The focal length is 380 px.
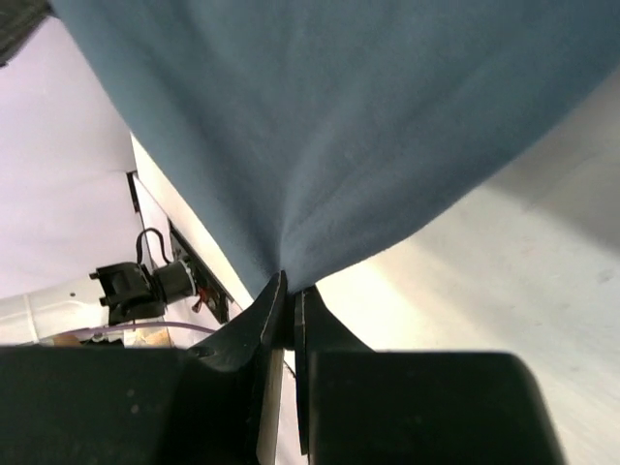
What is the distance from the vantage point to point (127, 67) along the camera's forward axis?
0.183 m

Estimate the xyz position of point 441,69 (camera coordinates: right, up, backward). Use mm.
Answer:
(52, 68, -150)

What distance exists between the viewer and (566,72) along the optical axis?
135 mm

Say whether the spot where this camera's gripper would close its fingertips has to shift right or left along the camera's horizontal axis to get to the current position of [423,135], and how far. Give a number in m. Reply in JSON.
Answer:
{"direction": "right", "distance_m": 0.053}

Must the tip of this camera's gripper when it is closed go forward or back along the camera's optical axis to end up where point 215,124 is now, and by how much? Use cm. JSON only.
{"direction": "forward", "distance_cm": 2.6}

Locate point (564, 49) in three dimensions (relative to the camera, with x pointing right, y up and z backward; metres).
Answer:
(0.089, 0.066, -0.132)

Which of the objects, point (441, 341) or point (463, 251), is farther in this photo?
point (441, 341)

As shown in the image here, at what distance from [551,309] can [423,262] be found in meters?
0.072

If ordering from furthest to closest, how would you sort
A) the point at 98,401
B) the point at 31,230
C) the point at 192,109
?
1. the point at 31,230
2. the point at 192,109
3. the point at 98,401

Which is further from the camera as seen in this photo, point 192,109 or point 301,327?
point 192,109

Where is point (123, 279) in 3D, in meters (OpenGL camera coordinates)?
(-0.275, -0.060, -0.556)

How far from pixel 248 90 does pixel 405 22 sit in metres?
0.074

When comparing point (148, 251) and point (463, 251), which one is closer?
point (463, 251)

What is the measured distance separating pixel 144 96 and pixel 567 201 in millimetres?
195

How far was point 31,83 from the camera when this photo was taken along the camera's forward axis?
63.4 cm

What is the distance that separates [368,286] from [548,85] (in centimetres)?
17.3

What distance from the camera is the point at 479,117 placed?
0.491 feet

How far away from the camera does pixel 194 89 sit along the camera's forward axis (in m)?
0.178

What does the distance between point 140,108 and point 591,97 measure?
19.1 cm

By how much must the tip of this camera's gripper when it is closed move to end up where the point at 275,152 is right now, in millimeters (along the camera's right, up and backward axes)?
(-9, 55, -19)

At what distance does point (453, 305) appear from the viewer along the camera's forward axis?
0.220m

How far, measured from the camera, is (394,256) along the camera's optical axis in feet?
0.807

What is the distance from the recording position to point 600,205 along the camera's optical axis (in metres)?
0.146

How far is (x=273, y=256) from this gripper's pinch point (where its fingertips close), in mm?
13

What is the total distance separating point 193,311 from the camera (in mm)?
753

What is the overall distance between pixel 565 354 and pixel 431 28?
0.157 m

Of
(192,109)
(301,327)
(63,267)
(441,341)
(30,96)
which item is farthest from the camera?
(63,267)
